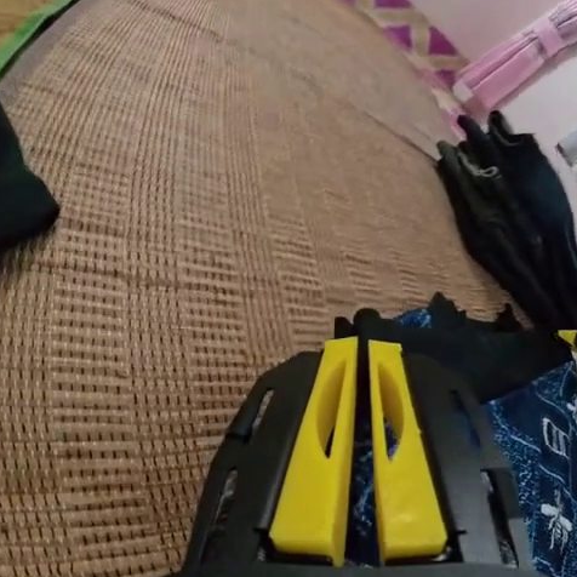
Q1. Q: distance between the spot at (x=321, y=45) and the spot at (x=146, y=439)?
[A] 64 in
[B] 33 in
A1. B

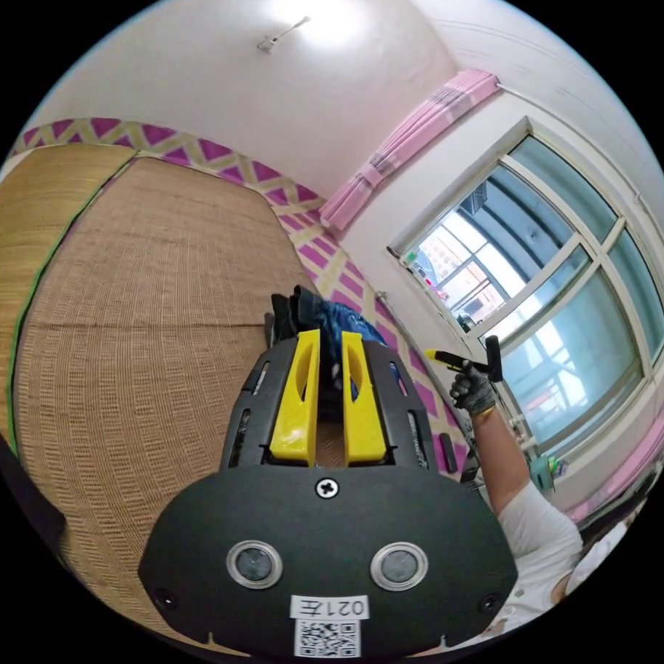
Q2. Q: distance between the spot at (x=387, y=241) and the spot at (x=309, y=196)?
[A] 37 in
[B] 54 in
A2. A

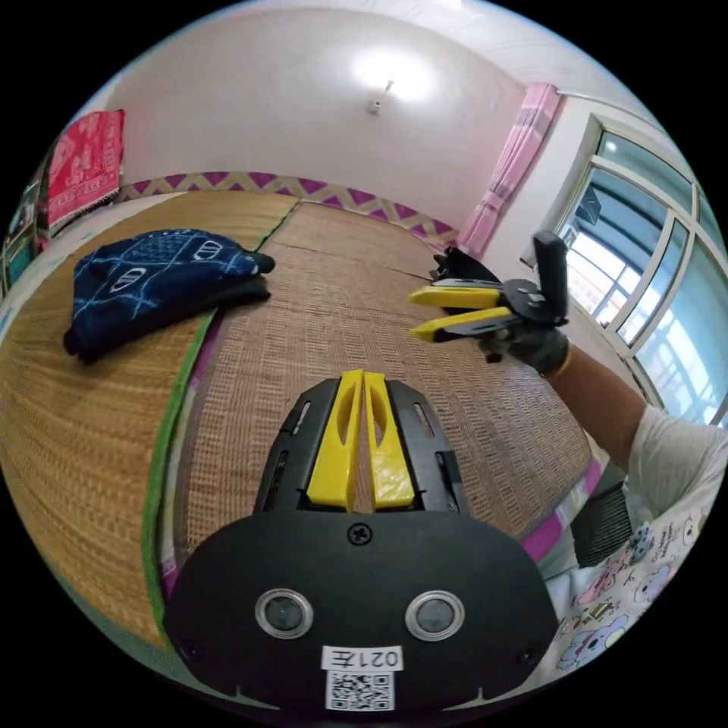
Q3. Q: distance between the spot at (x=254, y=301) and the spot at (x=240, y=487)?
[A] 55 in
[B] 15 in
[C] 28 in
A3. B

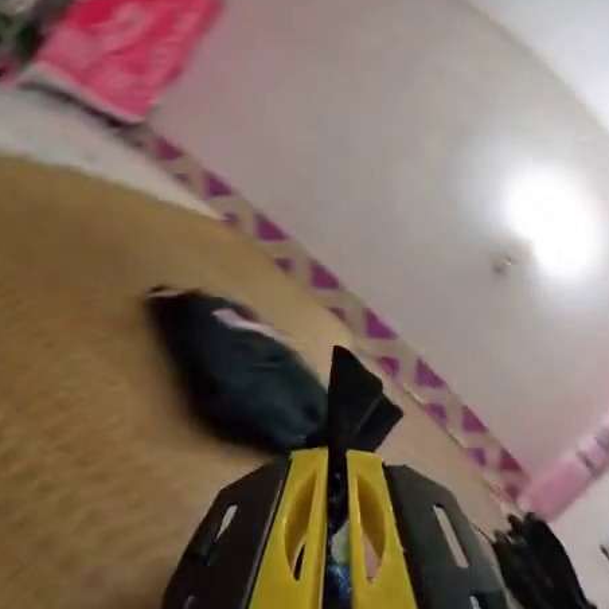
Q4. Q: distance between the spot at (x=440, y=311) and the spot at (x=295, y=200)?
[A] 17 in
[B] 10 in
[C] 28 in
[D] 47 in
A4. D

